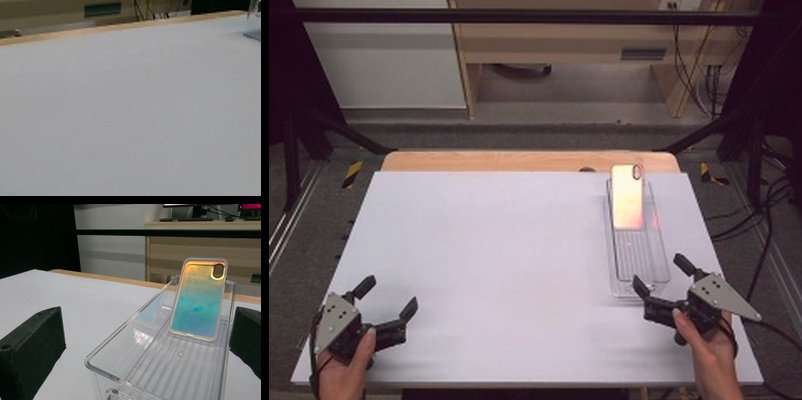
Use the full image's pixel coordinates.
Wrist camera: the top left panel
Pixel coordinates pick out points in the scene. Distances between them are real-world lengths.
As the crow flies, the spot at pixel (196, 80) to the spot at pixel (102, 155) is 17.7 cm.
For the spot at pixel (102, 155) versus the spot at pixel (180, 5), the deeper object is the spot at pixel (180, 5).
The camera is separated from the spot at pixel (196, 80) by 37.8 cm.
The depth at the spot at pixel (70, 175) is 21.9 cm.
As far as I can tell, the spot at pixel (12, 195) is 19.7 cm from the camera.
Of the spot at pixel (211, 8) and the spot at pixel (252, 103), the more distant from the viewpoint is the spot at pixel (211, 8).
The segment joining the spot at pixel (211, 8) and the spot at pixel (180, 5) has a length of 35.6 cm.
